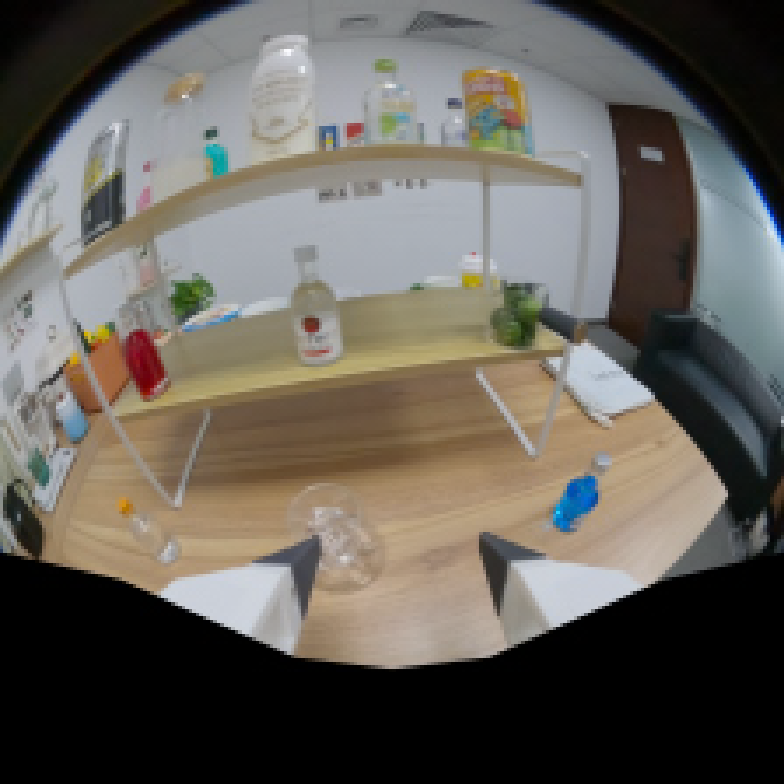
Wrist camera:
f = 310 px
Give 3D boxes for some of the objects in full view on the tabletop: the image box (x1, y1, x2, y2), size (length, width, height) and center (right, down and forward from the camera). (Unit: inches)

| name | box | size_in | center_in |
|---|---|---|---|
| blue liquid bottle | [553, 452, 612, 532] | [1.2, 1.2, 4.0] | [7.2, 4.1, 9.7] |

